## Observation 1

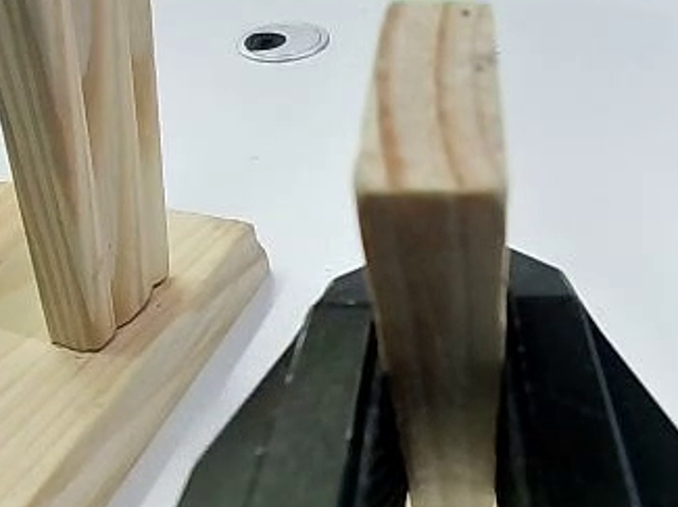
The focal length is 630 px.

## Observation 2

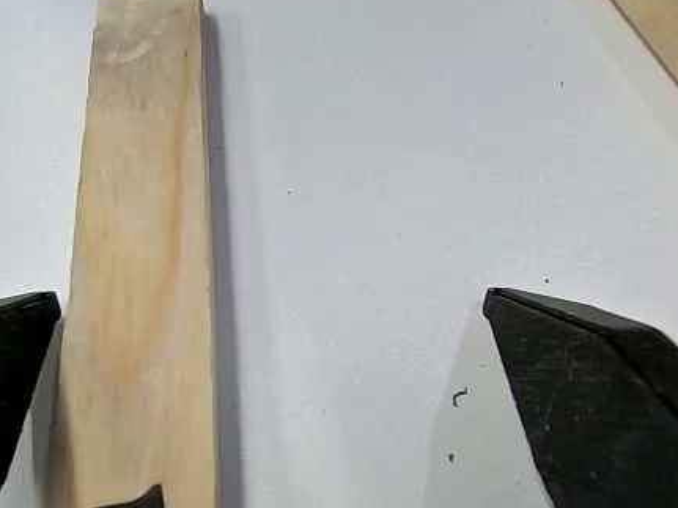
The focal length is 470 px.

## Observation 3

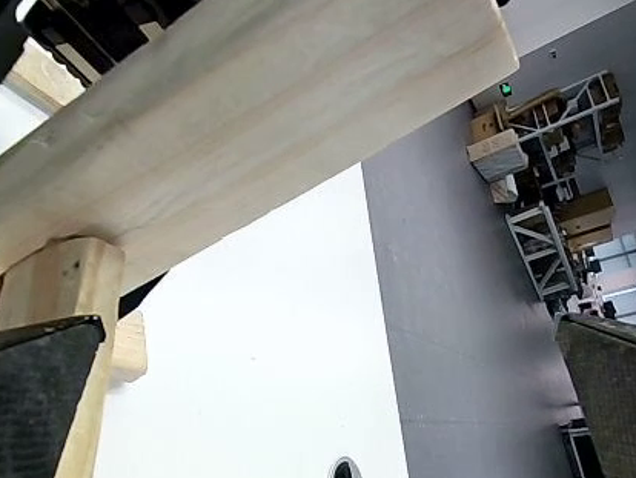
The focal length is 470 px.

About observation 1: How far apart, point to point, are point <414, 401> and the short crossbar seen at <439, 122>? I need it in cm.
3.0cm
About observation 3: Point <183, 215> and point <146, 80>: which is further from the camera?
point <183, 215>
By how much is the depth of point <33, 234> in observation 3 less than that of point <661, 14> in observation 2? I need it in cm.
3.7cm
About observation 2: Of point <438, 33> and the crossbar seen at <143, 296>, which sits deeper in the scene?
point <438, 33>
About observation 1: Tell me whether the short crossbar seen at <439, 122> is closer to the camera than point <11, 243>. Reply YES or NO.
YES
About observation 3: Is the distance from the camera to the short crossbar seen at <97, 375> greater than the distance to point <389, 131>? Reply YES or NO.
NO
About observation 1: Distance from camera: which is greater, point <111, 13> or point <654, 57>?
point <654, 57>
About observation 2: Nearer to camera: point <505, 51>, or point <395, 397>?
point <395, 397>
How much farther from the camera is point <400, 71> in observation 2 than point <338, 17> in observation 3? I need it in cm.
4.4cm
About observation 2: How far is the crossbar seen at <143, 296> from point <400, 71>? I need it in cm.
9.7cm
